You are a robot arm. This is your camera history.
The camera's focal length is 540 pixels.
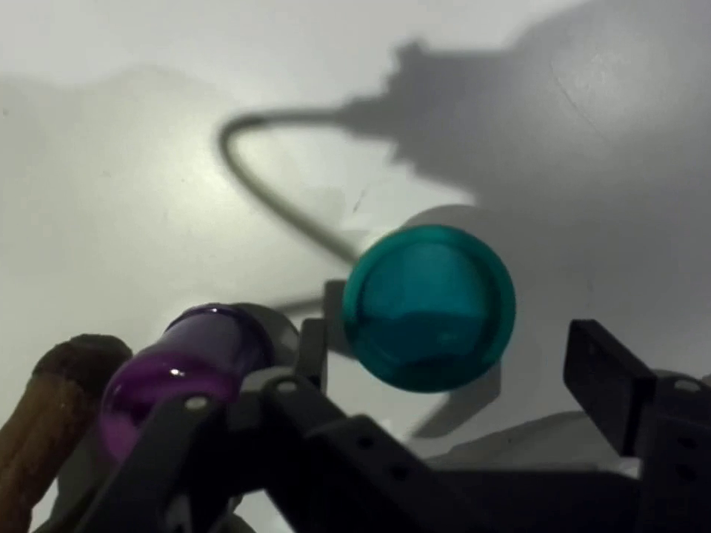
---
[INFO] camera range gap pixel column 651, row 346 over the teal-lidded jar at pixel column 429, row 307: 55 millimetres
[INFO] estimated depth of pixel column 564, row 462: 196 millimetres
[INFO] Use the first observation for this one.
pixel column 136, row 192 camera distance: 207 millimetres
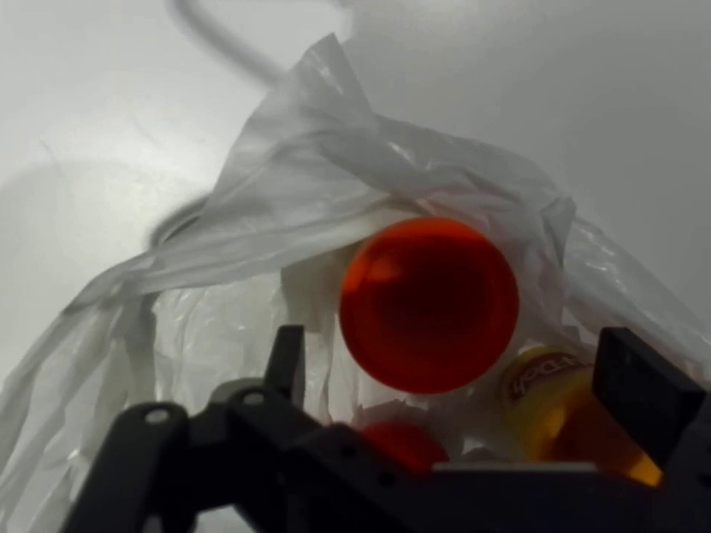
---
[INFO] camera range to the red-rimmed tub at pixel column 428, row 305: 160 millimetres
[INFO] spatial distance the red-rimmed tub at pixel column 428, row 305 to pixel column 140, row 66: 124 millimetres
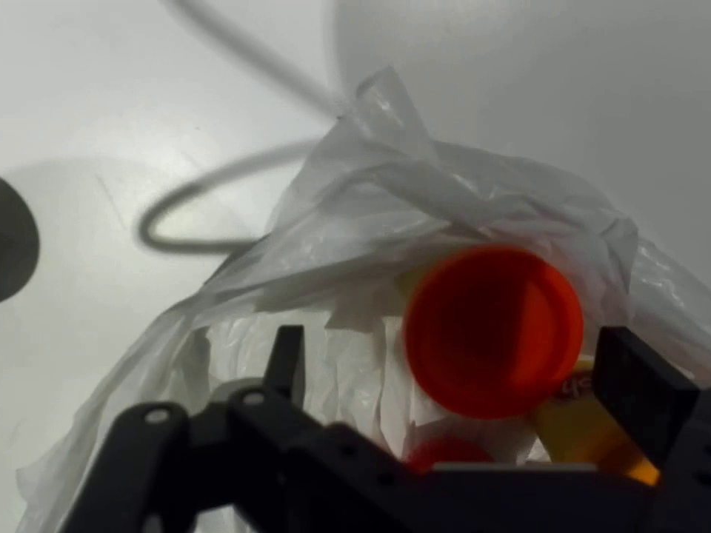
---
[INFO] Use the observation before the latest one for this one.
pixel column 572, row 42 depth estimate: 190 millimetres
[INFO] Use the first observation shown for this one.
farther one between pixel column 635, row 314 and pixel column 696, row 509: pixel column 635, row 314
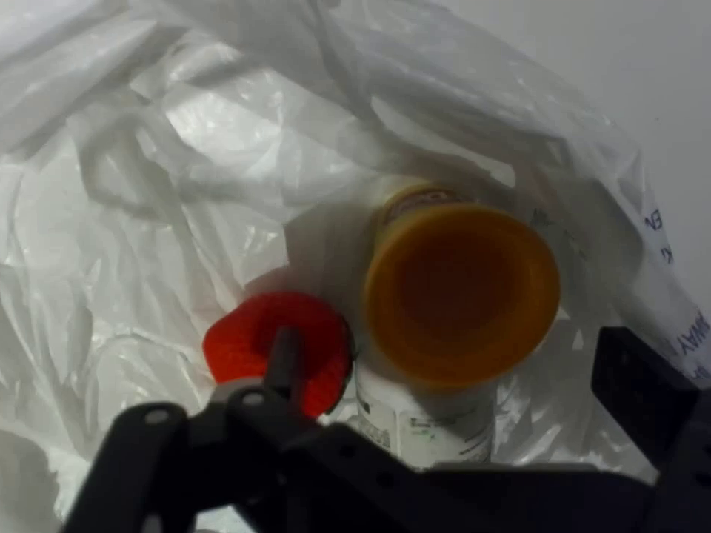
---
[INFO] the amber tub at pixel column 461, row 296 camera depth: 142 millimetres
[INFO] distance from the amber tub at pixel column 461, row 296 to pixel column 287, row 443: 66 millimetres
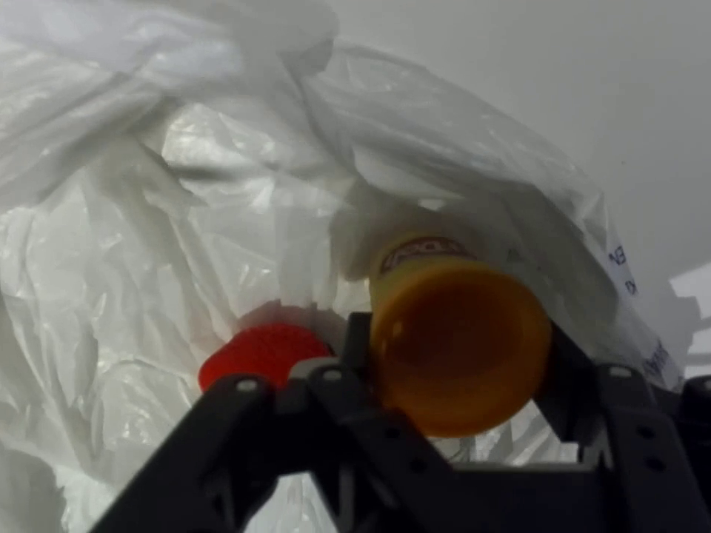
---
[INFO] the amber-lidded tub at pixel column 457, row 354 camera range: 149 millimetres
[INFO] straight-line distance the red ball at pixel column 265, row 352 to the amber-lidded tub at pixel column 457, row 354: 70 millimetres
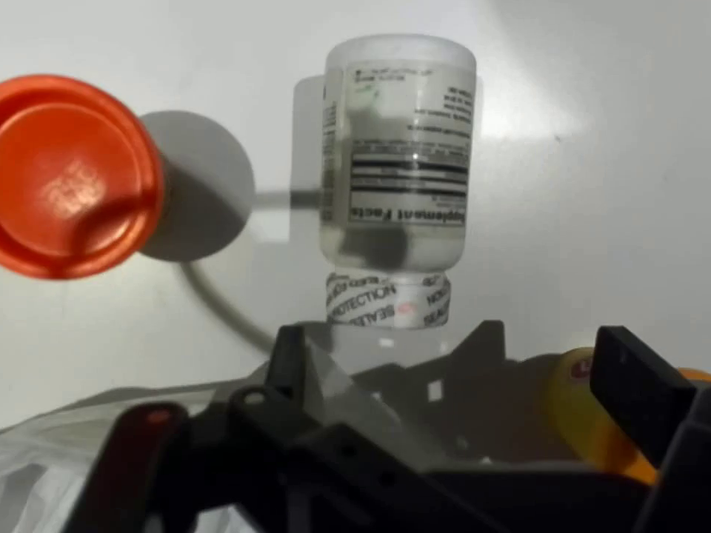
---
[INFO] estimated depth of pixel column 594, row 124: 201 millimetres
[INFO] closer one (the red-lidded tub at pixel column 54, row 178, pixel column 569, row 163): the red-lidded tub at pixel column 54, row 178
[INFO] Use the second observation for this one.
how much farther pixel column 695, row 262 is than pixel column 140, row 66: 34 millimetres
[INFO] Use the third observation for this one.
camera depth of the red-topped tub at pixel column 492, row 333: 161 millimetres
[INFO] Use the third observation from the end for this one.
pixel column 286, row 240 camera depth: 185 millimetres
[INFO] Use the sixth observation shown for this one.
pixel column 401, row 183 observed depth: 158 millimetres
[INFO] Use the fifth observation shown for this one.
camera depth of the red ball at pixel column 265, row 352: 186 millimetres
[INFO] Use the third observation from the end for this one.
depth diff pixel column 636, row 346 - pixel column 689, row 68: -37 millimetres
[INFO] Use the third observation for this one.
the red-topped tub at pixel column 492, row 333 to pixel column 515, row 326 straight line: 7 millimetres
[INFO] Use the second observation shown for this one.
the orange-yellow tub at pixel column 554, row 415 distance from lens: 174 millimetres
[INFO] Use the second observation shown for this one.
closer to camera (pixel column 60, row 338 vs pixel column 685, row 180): pixel column 60, row 338
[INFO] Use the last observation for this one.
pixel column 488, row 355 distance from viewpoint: 209 millimetres
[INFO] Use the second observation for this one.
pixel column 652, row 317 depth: 180 millimetres
